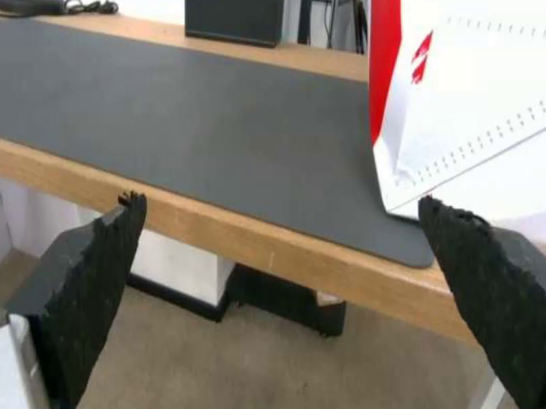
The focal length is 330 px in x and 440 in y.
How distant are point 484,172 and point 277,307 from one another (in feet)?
3.901

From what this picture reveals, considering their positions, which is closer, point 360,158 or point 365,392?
point 360,158

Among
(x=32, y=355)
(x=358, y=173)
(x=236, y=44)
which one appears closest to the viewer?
(x=32, y=355)

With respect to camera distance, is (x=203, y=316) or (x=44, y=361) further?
(x=203, y=316)

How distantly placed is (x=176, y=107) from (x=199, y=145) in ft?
0.316

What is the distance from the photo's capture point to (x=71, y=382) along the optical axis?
79 millimetres

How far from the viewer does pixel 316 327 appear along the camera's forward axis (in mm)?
1343

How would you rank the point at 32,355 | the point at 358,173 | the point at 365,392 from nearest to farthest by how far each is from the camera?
the point at 32,355 < the point at 358,173 < the point at 365,392

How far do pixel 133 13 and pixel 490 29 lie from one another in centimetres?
97.6

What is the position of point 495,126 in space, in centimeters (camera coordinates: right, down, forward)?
(13.3, -3.5, 20.5)

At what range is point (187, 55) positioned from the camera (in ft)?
1.973

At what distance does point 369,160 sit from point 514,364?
0.253m

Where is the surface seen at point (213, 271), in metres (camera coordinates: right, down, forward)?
(-0.230, 0.192, 1.266)

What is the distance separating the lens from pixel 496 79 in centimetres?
20.0

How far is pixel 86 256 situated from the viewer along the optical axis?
0.089 meters

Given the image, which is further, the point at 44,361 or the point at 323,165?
the point at 323,165

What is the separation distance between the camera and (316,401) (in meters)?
1.134

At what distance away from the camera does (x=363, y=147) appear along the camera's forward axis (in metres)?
0.356

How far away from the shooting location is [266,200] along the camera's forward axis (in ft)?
0.843

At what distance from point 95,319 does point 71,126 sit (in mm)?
294

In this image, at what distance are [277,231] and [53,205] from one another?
1409mm

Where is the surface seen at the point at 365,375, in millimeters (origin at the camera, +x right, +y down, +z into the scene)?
(337, 469, 1233)

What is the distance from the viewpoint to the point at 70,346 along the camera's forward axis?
3.15 inches
